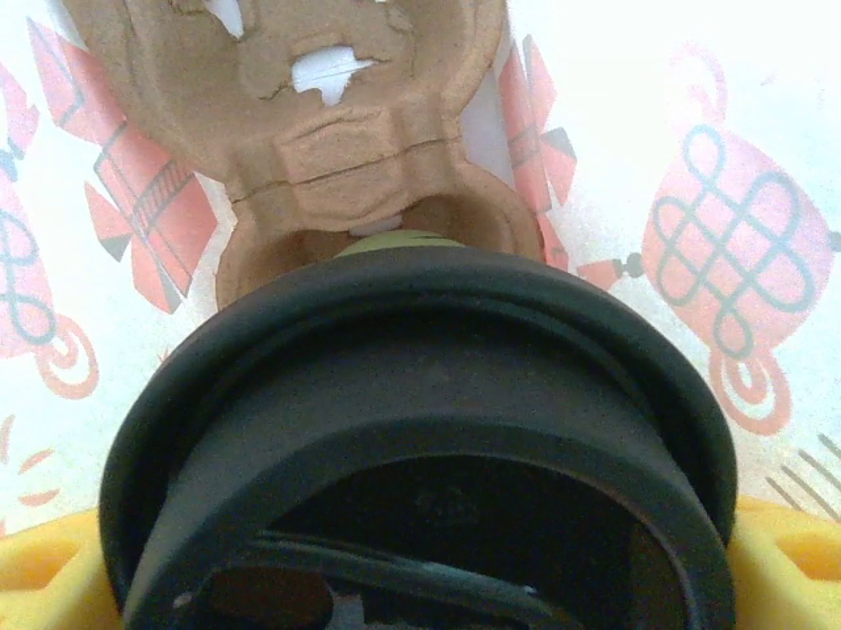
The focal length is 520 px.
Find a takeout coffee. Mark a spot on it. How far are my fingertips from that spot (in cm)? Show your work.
Where the fingertips would meet: pixel (422, 511), depth ≈ 9.3 cm
Takeout coffee: pixel (421, 446), depth ≈ 4.9 cm
Ahead = object depth - fingertip depth = 4.9 - 9.3 = -4.4 cm
Right of the fingertips ≈ -0.1 cm
Down from the fingertips ≈ -2.3 cm
Straight-line distance = √(ahead² + right² + down²) = √((-4.4)² + (-0.1)² + (-2.3)²) = 5.0 cm
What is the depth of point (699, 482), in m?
0.069
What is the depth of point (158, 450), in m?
0.065
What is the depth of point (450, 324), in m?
0.060
